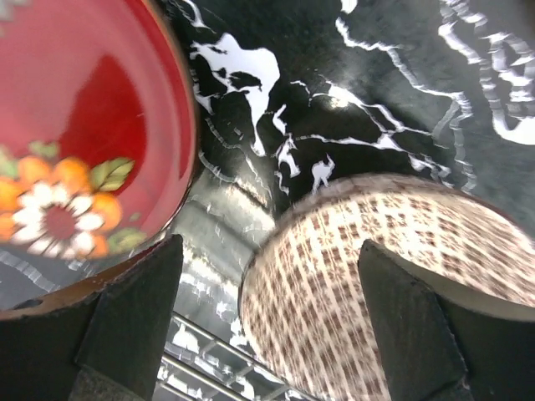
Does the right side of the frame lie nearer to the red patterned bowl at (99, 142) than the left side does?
no

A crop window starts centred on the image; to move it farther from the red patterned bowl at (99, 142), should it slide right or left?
right

